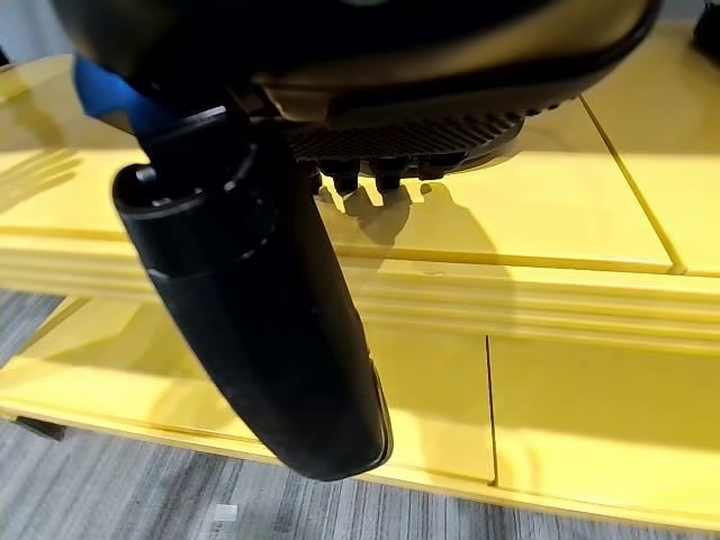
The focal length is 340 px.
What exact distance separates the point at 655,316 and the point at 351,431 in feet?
0.476

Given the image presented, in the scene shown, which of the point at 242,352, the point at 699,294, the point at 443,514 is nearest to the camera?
the point at 242,352

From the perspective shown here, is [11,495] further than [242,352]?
Yes

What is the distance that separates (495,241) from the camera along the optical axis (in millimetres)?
161

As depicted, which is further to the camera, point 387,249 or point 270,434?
point 387,249

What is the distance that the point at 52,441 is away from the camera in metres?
0.774

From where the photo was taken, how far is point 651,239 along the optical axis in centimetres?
15.3

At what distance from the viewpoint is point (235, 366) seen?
63 mm

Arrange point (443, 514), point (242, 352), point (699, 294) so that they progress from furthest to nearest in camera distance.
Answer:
point (443, 514) > point (699, 294) > point (242, 352)

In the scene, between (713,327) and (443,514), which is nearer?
(713,327)

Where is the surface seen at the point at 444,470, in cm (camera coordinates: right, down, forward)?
(11.0, 24.4, 43.6)

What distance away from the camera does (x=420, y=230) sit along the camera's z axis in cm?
17.1

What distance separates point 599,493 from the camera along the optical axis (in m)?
0.402

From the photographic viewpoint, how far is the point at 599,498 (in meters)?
0.399

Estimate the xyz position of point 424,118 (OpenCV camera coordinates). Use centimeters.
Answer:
(1.2, -2.9, 6.0)

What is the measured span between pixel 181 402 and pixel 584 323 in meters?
0.608

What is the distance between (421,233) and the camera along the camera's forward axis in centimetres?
16.9

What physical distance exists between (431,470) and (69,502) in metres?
0.747

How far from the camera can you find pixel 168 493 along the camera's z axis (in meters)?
0.667

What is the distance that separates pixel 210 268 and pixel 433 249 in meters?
0.124

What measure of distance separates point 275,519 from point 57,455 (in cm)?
54.0

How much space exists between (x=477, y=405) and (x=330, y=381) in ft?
1.548

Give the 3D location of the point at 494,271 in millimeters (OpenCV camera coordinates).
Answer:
(60, -4, 152)
